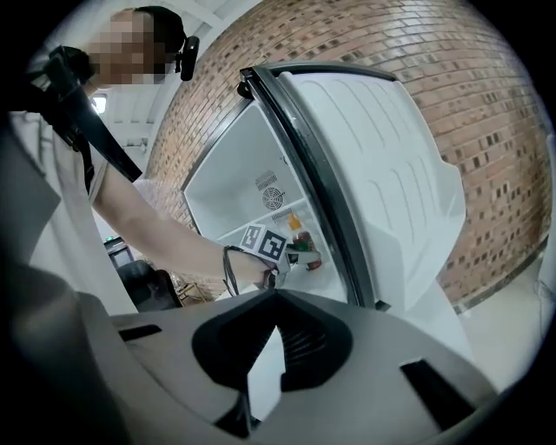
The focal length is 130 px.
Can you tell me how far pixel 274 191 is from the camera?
0.45 meters

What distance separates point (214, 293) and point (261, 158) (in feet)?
4.94

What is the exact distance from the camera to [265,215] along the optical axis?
0.30 metres

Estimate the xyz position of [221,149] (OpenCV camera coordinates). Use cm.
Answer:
(-13.0, -16.9, 28.0)

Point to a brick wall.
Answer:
(468, 104)

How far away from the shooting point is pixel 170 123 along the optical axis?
0.87 metres

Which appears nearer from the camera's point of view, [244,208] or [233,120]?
[233,120]

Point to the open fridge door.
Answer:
(383, 174)

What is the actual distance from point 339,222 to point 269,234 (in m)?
0.16

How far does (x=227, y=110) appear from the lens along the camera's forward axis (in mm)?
593

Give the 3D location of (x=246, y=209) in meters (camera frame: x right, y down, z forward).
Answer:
(-0.123, -0.047, 0.532)

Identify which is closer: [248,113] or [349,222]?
[349,222]

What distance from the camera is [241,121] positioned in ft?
0.72

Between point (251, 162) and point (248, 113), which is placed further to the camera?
point (251, 162)

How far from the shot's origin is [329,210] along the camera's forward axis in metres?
0.15

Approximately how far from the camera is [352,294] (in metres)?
0.16

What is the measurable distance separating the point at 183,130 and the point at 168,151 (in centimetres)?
34.4

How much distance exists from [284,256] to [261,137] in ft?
0.97

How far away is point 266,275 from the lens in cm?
29.2
